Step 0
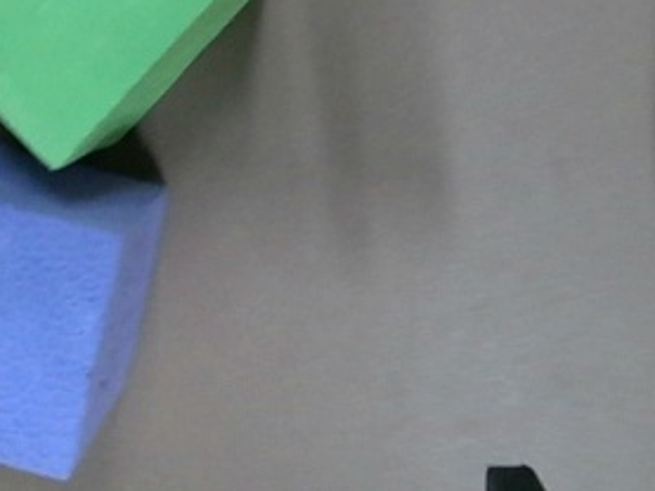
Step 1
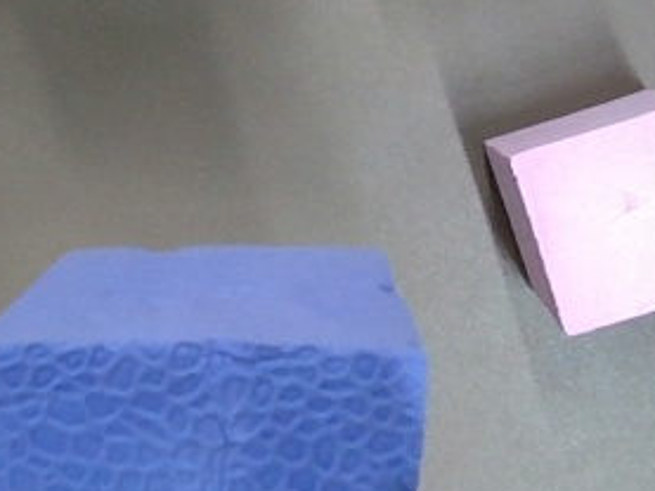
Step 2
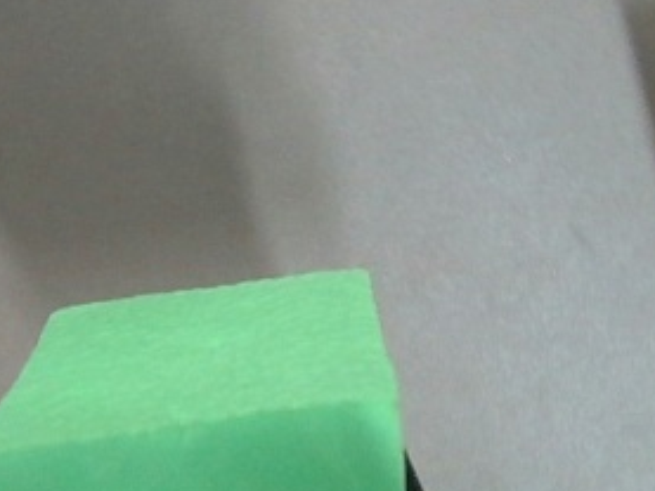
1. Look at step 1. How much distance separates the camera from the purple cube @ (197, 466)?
11.6 cm
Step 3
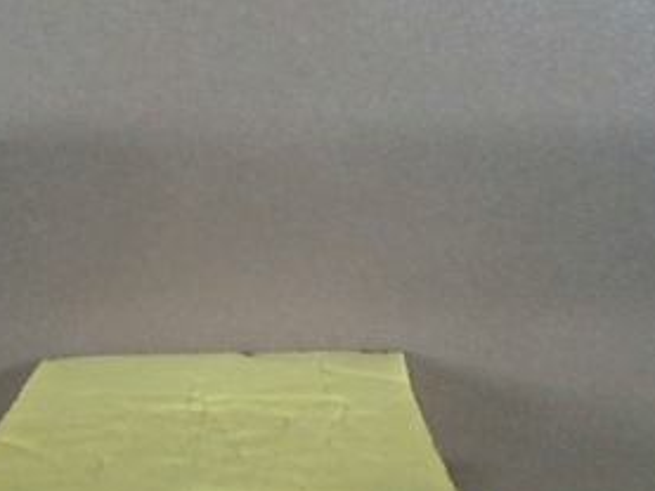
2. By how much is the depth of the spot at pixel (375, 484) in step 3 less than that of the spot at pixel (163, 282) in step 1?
2.3 cm
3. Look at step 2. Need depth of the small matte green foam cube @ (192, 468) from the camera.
12.1 cm
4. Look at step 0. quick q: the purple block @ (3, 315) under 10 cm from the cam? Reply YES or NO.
NO
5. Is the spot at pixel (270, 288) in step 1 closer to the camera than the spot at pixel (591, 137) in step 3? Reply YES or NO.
YES
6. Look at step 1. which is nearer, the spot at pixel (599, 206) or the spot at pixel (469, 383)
the spot at pixel (599, 206)
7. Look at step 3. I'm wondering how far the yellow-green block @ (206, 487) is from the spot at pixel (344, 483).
1.7 cm
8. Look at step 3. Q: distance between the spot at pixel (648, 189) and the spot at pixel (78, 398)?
10.2 cm
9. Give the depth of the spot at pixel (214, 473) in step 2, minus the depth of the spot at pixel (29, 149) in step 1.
-21.8 cm
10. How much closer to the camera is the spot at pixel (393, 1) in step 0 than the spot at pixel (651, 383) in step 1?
11.5 cm
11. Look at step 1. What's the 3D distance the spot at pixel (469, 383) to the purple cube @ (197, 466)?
24.8 cm
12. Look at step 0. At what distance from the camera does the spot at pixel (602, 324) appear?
25.6 cm
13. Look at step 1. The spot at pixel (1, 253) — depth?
34.8 cm
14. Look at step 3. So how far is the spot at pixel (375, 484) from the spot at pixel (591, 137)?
7.7 cm
